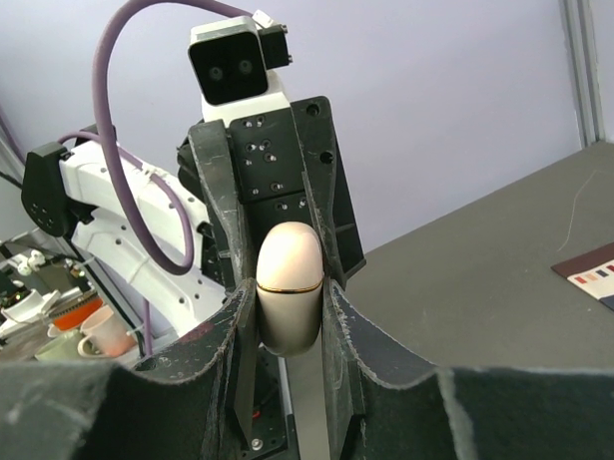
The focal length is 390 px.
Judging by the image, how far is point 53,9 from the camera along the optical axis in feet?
1.990

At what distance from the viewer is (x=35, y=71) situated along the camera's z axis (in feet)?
2.076

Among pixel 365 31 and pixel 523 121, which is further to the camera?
pixel 523 121

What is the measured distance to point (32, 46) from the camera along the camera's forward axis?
0.620 meters

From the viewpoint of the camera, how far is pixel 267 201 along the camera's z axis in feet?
0.752

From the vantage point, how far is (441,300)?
1.872 ft

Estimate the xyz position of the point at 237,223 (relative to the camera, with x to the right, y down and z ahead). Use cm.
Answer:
(-3.3, -0.3, 18.4)

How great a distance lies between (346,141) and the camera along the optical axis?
749 millimetres

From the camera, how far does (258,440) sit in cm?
47.8

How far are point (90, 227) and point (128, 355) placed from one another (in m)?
0.479

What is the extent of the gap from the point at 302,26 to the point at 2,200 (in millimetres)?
583

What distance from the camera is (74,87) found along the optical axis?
650mm

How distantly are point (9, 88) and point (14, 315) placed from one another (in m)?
0.831

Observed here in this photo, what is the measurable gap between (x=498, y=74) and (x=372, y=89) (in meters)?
0.247

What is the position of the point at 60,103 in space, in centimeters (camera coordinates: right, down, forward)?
(-41.9, -21.5, 65.5)

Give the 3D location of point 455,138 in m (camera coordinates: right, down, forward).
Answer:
(0.294, -0.182, 0.776)

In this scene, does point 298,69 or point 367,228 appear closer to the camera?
point 298,69

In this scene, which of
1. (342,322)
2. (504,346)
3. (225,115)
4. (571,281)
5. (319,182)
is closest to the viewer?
(342,322)

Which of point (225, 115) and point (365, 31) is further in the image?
point (365, 31)

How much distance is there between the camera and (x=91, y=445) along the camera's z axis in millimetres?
31

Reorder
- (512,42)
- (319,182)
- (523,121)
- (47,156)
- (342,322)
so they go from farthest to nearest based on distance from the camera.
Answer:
(523,121) → (512,42) → (47,156) → (319,182) → (342,322)

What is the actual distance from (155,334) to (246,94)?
2.293 feet

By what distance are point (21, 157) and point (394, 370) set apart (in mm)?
809
